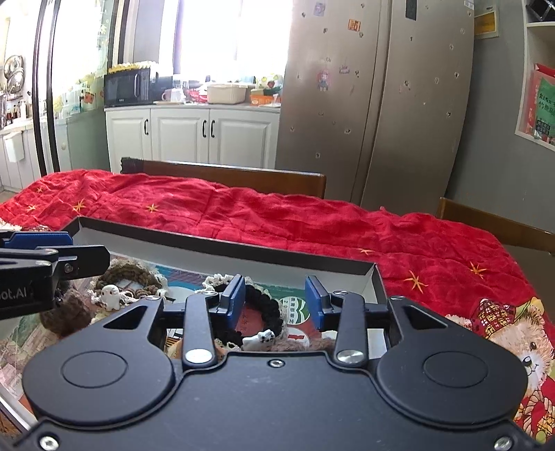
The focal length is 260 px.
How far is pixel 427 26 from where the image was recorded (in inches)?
31.16

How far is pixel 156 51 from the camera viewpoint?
1647 millimetres

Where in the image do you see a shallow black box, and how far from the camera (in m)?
[222, 243], 0.230 m

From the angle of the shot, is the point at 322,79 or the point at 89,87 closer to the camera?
the point at 322,79

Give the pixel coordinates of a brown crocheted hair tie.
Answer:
(130,274)

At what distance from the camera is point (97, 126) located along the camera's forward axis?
1648 mm

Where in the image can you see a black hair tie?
[265,309]

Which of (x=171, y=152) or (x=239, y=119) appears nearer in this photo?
(x=239, y=119)

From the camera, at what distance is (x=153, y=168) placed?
52.6cm

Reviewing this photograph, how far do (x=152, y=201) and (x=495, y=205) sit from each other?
4.051 ft

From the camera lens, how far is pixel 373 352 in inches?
5.74

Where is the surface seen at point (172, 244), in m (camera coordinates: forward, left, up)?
(0.233, 0.099, -0.025)

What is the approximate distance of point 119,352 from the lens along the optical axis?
0.05m

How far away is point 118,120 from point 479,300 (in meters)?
2.11

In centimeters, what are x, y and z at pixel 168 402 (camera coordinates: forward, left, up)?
(3.9, 2.2, -3.7)

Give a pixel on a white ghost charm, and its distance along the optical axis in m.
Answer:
(110, 297), 0.160 m

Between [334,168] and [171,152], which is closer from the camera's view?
[334,168]

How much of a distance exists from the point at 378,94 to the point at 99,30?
7.085 ft

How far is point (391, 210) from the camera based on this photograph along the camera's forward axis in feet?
4.08

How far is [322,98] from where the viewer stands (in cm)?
105.5
